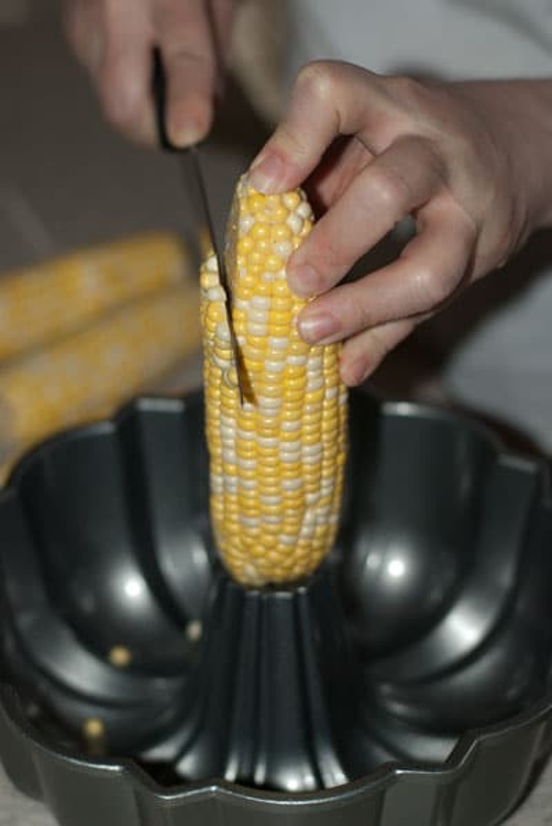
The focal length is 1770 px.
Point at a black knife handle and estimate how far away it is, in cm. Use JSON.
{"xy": [160, 101], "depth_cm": 75.3}
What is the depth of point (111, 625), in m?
0.718
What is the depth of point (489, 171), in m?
0.614
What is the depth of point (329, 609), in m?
0.648
